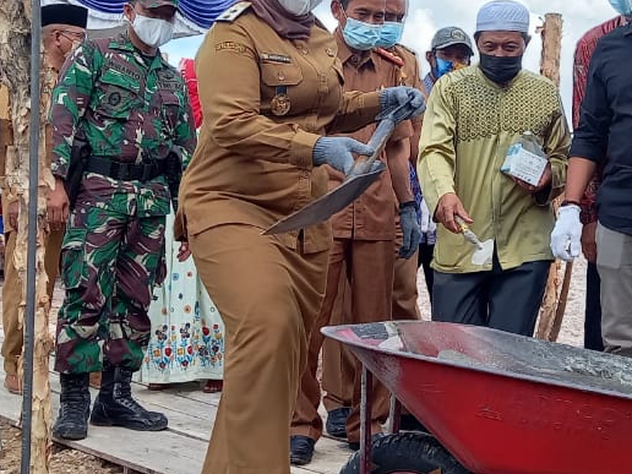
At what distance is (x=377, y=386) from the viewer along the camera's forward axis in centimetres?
453

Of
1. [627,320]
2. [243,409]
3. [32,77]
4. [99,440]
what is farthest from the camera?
[99,440]

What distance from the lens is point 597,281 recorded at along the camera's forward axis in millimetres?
4349

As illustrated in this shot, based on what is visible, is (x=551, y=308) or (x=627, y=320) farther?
(x=551, y=308)

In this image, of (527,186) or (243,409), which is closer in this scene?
(243,409)

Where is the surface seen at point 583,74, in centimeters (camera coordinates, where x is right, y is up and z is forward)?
(117, 71, 448)

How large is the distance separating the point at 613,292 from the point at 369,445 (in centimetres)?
138

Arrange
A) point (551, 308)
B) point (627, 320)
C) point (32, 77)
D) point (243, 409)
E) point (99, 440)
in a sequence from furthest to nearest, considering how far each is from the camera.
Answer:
point (551, 308), point (99, 440), point (627, 320), point (243, 409), point (32, 77)

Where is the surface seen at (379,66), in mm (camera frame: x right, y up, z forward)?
(277, 743, 4504)

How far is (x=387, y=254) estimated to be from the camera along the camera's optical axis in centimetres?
434

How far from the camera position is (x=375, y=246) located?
14.1 feet

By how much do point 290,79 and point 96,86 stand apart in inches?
65.5

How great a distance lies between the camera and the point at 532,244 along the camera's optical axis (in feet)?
13.4

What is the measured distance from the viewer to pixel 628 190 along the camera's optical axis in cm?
359

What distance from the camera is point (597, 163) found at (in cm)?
388

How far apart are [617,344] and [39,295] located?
195 centimetres

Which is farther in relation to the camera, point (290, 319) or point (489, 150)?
point (489, 150)

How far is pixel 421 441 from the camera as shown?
2.64 meters

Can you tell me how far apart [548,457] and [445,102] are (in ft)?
7.40

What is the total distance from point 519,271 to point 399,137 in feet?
2.43

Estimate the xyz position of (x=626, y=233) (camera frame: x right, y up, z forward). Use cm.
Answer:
(109, 1, 359)

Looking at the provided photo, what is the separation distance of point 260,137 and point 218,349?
298cm

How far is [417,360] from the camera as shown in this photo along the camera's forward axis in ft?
7.51
